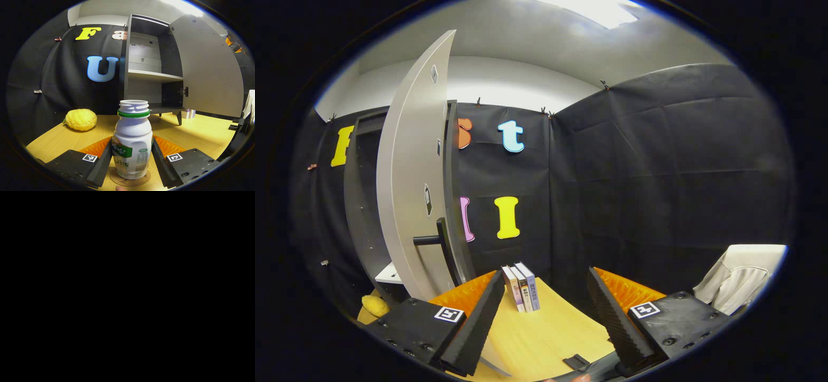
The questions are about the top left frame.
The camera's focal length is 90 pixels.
From the lens, pixel (x=131, y=80) is about 60.1 cm away.
A string stretched from pixel (x=129, y=65) to pixel (x=131, y=80) would measure 16.5 cm.
Seen from the camera, pixel (x=95, y=82) lies at a depth of 76.4 cm.
Relative to the camera, pixel (x=150, y=146) sits at a depth of 9.2 cm.
Looking through the camera, pixel (x=96, y=127) is about 45.5 cm away.
In camera coordinates, pixel (x=129, y=65) has a depth of 65.4 cm.
In camera coordinates, pixel (x=103, y=35) has a depth of 76.8 cm.
From the viewpoint of this photo, pixel (x=94, y=137) is 32.5 cm away.
